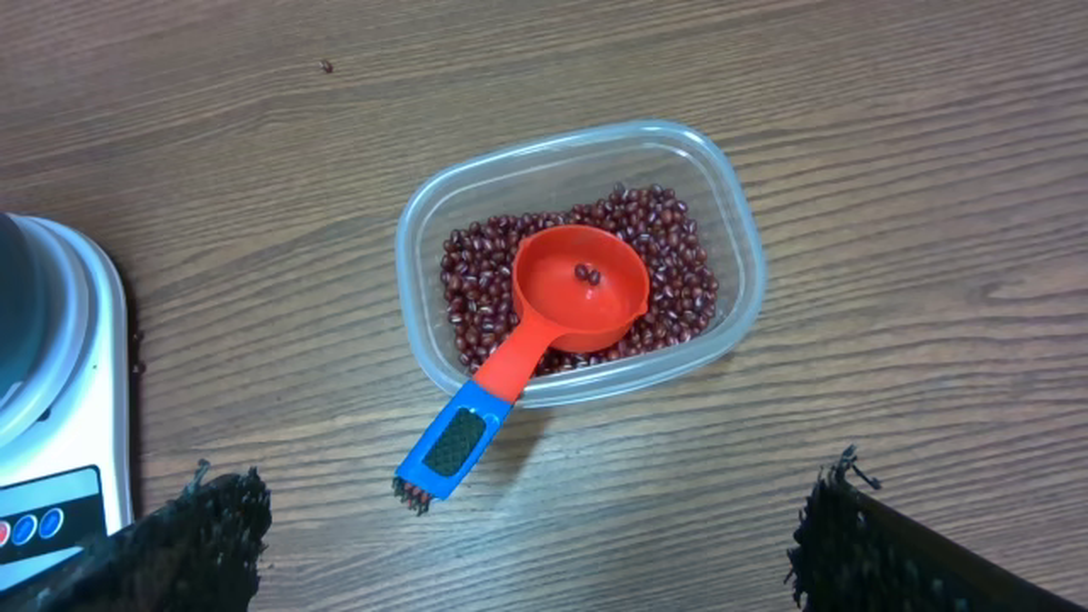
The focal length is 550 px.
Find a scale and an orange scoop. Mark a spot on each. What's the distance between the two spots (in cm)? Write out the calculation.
Scale: pixel (65, 493), depth ≈ 28.7 cm
Orange scoop: pixel (575, 313), depth ≈ 27.6 cm
Gap across the image ≈ 28.4 cm
Depth gap = 28.7 − 27.6 = 1.1 cm
Distance = √(gap across the image² + depth gap²) = √(28.4² + 1.1²) = 28.4 cm
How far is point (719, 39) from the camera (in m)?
0.356
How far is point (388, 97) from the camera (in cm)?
36.3
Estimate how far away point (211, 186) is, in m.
0.355
